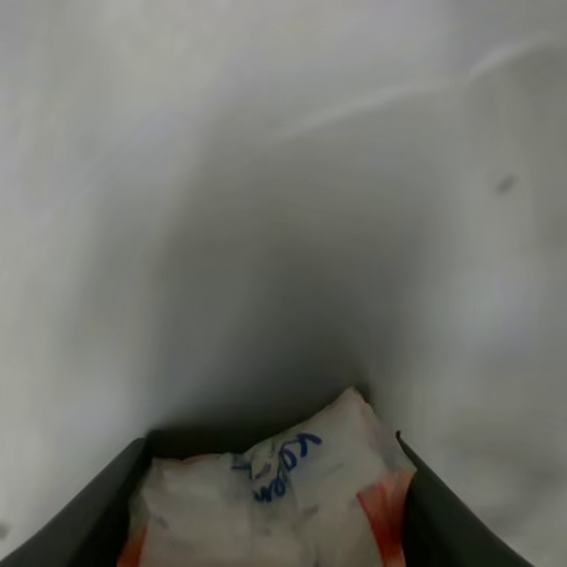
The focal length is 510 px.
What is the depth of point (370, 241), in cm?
9.0
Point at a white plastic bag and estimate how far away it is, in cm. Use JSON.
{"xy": [293, 503], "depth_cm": 7.0}
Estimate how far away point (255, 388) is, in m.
0.095
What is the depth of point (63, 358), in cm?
9.1
